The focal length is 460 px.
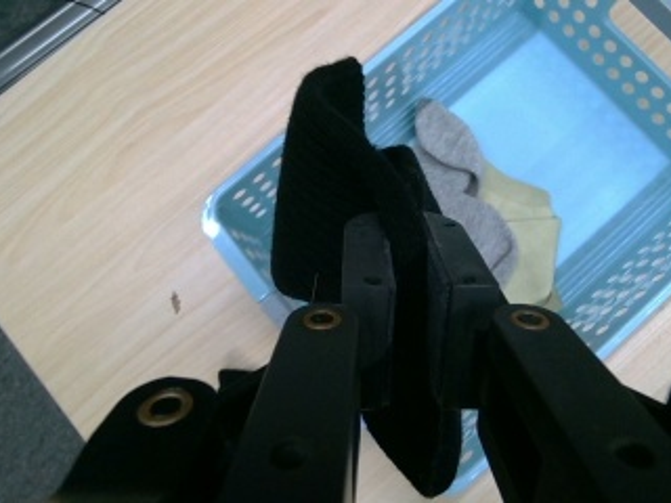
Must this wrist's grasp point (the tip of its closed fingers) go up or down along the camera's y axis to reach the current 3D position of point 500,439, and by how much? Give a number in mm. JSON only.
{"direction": "down", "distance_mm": 29}

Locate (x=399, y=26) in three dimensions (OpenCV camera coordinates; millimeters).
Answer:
(51, -177, 354)

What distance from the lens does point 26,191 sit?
365mm

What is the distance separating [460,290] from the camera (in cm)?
8.0

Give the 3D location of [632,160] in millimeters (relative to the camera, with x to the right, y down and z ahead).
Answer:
(223, -68, 324)

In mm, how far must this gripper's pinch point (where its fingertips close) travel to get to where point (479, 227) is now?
201

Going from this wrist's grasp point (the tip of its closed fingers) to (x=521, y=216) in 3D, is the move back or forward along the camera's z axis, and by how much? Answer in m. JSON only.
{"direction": "forward", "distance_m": 0.197}

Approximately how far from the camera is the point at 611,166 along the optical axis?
0.325 m

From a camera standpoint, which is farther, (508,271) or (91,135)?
(91,135)

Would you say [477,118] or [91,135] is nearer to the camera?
[477,118]

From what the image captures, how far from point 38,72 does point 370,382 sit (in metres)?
0.413

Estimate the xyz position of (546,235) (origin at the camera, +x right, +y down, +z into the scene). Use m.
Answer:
(0.146, -0.011, 0.305)

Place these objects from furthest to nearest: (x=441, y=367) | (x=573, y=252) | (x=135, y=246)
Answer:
(x=135, y=246)
(x=573, y=252)
(x=441, y=367)

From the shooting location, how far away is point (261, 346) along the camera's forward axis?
13.18 inches

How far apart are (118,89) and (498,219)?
1.004ft

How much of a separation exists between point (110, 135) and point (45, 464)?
0.909m

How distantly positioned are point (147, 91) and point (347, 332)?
14.02 inches

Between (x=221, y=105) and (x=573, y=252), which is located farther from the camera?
(x=221, y=105)

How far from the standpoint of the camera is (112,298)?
349mm

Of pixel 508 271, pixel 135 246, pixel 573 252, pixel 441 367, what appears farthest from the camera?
pixel 135 246

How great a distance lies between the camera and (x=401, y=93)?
323mm

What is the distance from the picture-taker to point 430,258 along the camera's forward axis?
9.5cm

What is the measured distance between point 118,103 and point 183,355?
0.202 m

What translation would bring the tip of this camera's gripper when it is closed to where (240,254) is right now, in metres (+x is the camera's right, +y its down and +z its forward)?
(-0.071, 0.000, 0.148)

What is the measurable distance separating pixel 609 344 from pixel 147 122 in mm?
353

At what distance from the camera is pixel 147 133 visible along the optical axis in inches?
14.26

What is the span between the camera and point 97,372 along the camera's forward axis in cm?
34.3
